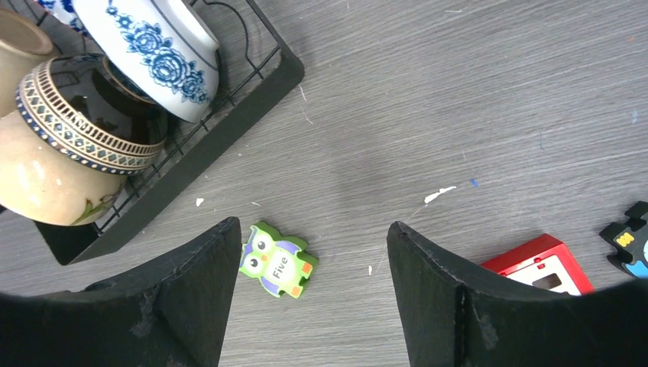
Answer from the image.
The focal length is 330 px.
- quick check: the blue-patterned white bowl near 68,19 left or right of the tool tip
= left
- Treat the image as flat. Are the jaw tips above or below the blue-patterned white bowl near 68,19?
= Below.
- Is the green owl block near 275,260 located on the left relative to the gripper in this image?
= Yes.
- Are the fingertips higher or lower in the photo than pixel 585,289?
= Higher.
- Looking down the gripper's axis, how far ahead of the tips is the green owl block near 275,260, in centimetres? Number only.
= 6.1
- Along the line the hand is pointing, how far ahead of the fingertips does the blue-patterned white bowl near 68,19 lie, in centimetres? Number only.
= 19.8
